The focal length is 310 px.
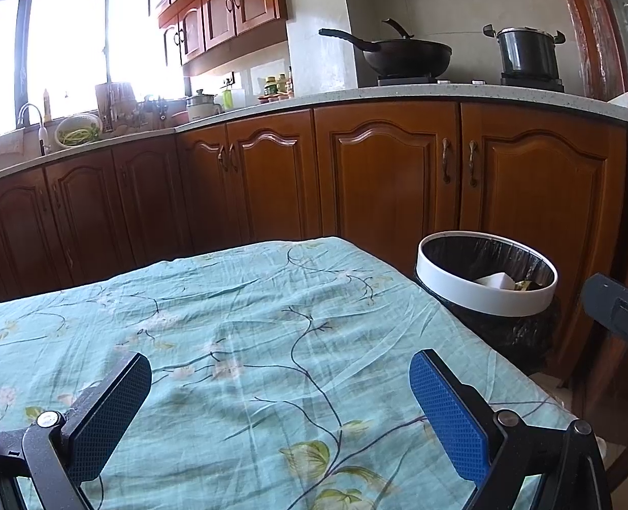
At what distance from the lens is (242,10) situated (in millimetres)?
1236

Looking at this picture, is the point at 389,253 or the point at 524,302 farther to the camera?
the point at 389,253

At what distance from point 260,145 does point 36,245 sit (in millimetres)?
1122

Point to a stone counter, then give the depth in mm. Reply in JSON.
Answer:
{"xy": [446, 95], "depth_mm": 648}

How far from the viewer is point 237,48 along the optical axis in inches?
61.44

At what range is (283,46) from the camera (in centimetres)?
152.7

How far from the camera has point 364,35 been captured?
1.069 m

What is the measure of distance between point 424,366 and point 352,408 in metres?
0.129

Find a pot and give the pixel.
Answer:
(527,52)

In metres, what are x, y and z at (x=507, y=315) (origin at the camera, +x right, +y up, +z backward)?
(0.211, -0.062, -0.287)

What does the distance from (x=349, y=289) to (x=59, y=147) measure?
1.841m

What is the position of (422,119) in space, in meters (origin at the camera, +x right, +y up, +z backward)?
(0.288, 0.350, -0.729)

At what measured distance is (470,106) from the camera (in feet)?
2.095

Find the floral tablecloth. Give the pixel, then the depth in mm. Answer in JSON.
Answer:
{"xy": [243, 336], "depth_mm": 300}

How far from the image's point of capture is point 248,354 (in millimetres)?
275

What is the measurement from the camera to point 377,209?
0.917 metres

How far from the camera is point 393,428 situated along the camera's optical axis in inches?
7.39

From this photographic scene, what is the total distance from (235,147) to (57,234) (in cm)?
93.4

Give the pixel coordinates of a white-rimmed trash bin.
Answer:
(487,280)

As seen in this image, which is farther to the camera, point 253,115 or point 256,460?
point 253,115

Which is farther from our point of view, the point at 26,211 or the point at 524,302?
the point at 26,211

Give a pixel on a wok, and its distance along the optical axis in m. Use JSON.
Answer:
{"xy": [405, 55], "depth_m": 0.830}
